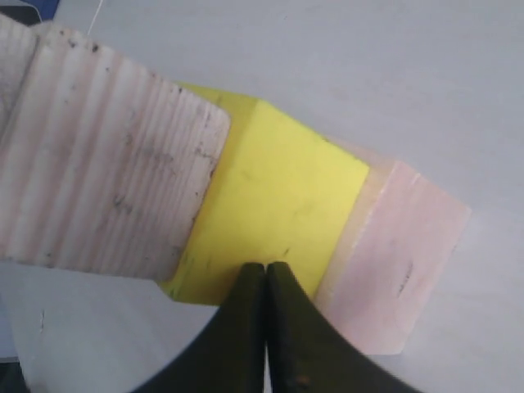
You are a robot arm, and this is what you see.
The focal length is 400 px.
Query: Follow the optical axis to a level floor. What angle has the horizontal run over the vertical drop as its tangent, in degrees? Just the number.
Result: 46
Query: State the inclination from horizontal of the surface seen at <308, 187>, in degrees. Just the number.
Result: 88
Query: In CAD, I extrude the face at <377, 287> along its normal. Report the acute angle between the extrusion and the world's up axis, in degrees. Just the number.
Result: 90
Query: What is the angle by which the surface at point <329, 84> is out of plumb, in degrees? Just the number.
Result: 90
